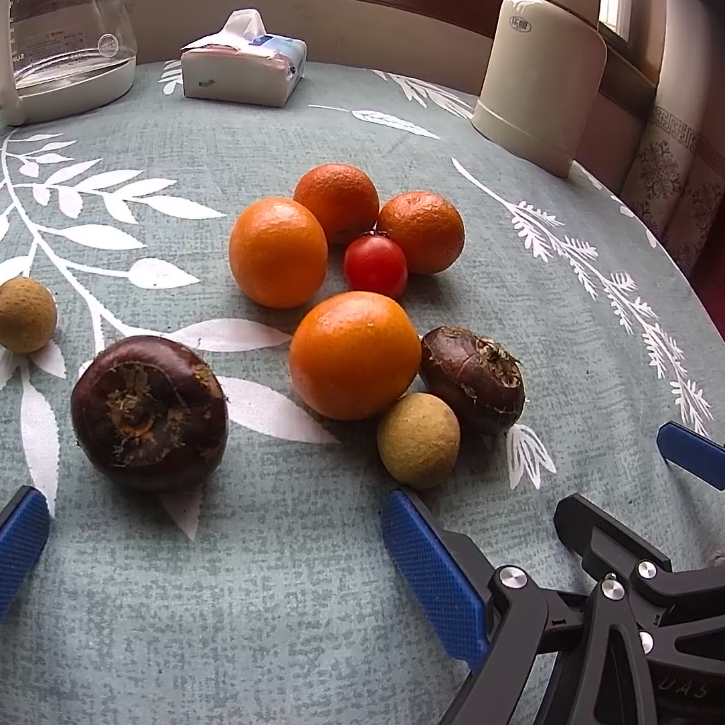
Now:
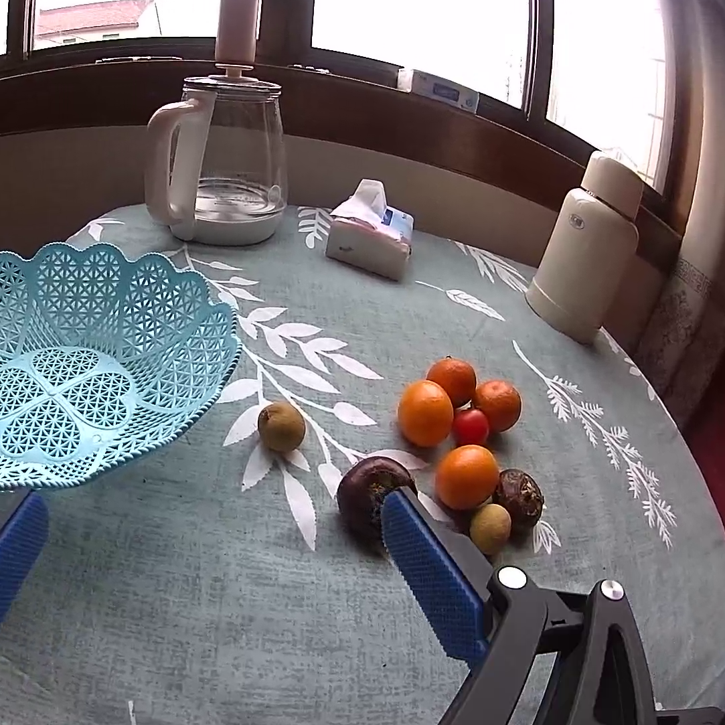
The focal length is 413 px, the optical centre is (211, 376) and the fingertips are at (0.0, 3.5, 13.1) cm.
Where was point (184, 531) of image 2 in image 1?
out of view
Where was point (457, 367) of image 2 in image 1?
[337, 175]
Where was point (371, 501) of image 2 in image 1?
[114, 425]
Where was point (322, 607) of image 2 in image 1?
[45, 620]
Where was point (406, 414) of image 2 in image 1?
[235, 254]
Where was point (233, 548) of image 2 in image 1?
out of view
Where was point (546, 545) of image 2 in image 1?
[531, 471]
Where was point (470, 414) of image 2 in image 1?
[368, 245]
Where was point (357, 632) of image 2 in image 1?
[101, 673]
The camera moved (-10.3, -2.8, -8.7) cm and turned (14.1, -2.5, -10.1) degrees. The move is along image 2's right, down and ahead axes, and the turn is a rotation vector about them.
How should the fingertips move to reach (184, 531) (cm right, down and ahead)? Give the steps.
Same point in image 1: out of view, so can't triangulate
Depth ≈ 18.8 cm
Right of the camera ≈ -1.3 cm
Down from the camera ≈ 7.4 cm
From the fingertips = (right, down, depth) − fingertips = (-1.3, 7.4, 18.8) − (0.0, 3.5, 13.1) = (-1.3, 3.9, 5.7) cm
Between the fingers? no
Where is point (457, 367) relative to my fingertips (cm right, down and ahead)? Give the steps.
Same point in image 1: (337, 175)
Lens distortion: too large to triangulate
Depth ≈ 25.2 cm
Right of the camera ≈ 17.2 cm
Down from the camera ≈ -0.6 cm
From the fingertips = (right, down, depth) − fingertips = (17.2, -0.6, 25.2) − (0.0, 3.5, 13.1) = (17.2, -4.1, 12.1) cm
Between the fingers? no
